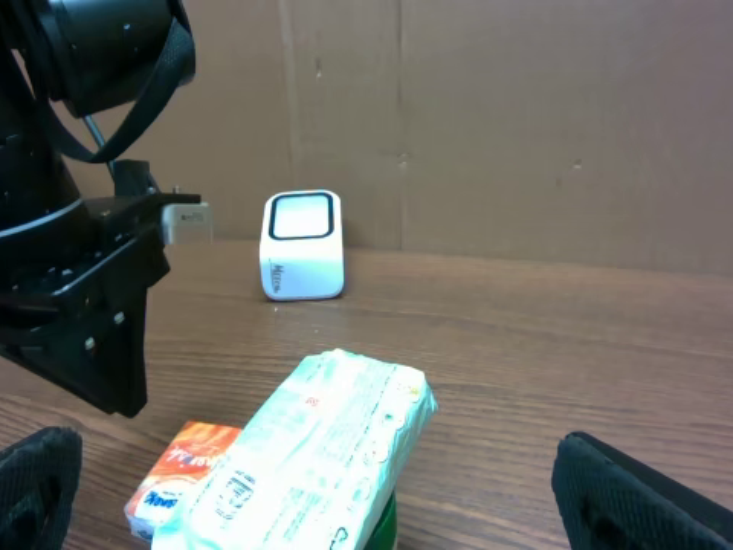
- For the log: distance between point (40,333) and point (487,324) (metres)?
- 0.382 metres
- What's nearer the camera in this picture, point (40,333) or point (170,231)?
- point (40,333)
- From the camera, how far is point (170,184) (metres)?
- 0.730 metres
- Where along the depth axis is point (150,372), counting from the camera (metres)?
- 0.428 metres
- Camera-to-point (605,356) range (metres)?
- 0.435 metres
- Please report the distance between the lens and point (385,100). Use metres.
- 0.583 metres
